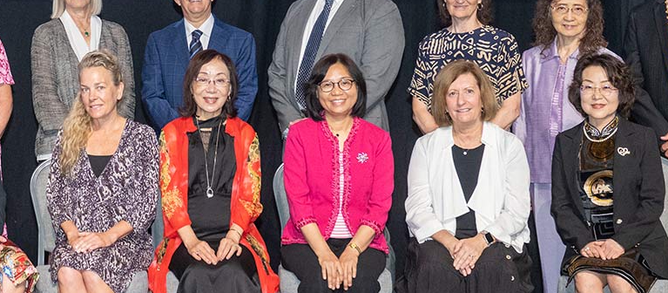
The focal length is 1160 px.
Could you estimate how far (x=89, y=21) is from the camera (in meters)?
4.80

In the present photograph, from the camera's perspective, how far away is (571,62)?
14.6ft

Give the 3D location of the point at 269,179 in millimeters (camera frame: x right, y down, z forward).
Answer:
(-326, 165, 5866)

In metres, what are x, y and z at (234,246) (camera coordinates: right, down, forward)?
(-0.35, 0.35, 4.06)

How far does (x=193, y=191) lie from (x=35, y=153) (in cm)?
142

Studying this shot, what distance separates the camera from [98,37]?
188 inches

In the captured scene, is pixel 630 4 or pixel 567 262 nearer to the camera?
pixel 567 262

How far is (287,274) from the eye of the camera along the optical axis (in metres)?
4.13

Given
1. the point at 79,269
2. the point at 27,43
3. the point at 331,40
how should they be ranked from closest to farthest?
the point at 79,269 → the point at 331,40 → the point at 27,43

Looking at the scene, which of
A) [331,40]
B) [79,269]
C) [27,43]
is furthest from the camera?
[27,43]

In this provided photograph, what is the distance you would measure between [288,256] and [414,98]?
2.92 ft

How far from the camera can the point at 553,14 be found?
4.47 meters

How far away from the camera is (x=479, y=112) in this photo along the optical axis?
13.7ft

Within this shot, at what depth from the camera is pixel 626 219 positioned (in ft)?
13.6

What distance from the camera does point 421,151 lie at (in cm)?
424

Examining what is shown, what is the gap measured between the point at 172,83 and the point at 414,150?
44.2 inches

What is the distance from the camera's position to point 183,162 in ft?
13.7

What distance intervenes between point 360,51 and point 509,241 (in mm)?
1084

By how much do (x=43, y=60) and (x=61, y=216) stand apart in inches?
34.3

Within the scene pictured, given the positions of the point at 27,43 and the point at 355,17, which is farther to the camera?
the point at 27,43

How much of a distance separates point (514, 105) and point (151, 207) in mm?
1432

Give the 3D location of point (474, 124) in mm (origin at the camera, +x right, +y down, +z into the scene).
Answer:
(491, -77, 4177)
